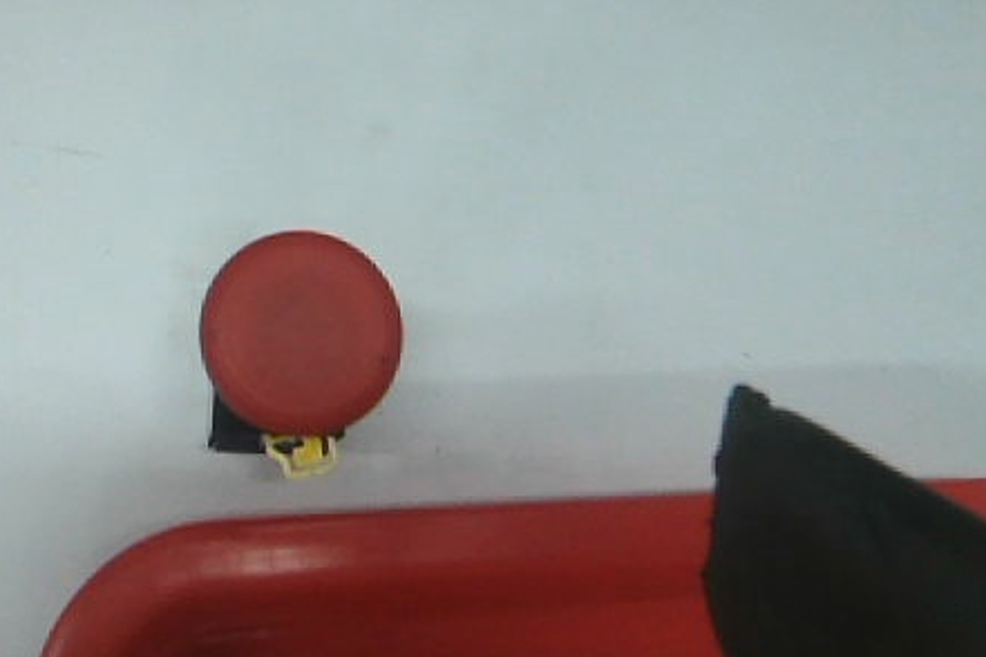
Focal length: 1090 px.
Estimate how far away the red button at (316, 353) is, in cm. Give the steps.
Physical size ≈ 3.8 cm
Opposite edges: (202, 353), (401, 353)
Size in pixels = 401 - 202 = 199 px
Distance from the camera = focal length * physical size / size in pixels = 1090 * 3.8 / 199 = 20.8 cm
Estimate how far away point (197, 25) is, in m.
0.30
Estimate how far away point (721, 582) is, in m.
0.10
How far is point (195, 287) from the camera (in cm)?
28.3
